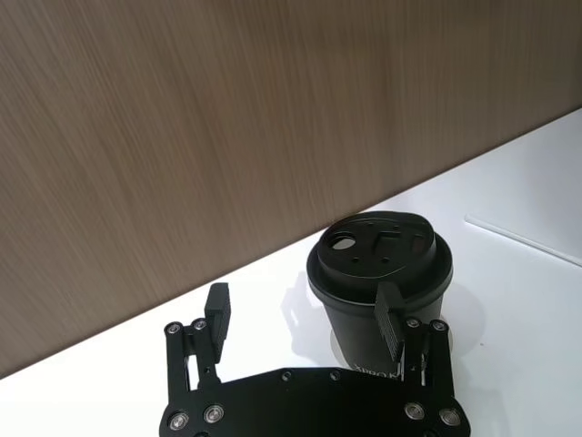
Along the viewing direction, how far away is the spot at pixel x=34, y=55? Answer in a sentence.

The camera sees the spot at pixel x=34, y=55 at a depth of 25.5 centimeters.

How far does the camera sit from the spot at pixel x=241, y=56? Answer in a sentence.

The camera sees the spot at pixel x=241, y=56 at a depth of 31.8 centimeters.

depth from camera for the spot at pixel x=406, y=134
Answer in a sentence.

The range from the camera to the spot at pixel x=406, y=134 is 43.6 centimeters.

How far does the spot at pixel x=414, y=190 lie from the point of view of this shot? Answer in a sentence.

The distance from the camera to the spot at pixel x=414, y=190 comes out to 46.9 centimeters.

